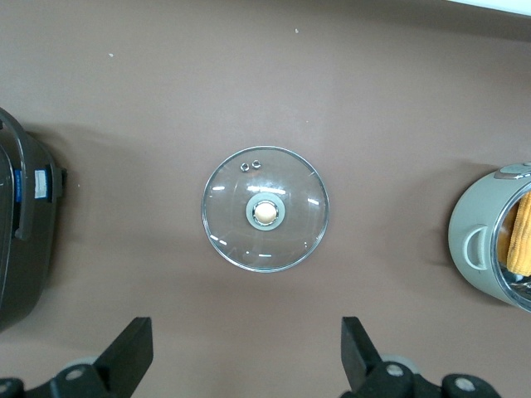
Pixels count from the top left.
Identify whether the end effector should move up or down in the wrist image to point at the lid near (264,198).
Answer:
up
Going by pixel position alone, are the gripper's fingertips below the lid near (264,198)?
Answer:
yes
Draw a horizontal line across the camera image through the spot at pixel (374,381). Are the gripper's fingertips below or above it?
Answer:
above
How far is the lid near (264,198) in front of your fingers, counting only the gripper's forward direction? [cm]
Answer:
44.0
